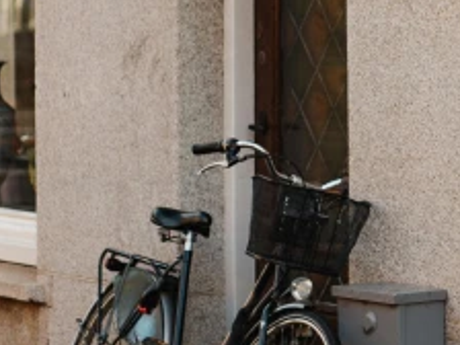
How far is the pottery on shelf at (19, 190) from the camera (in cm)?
1045.3
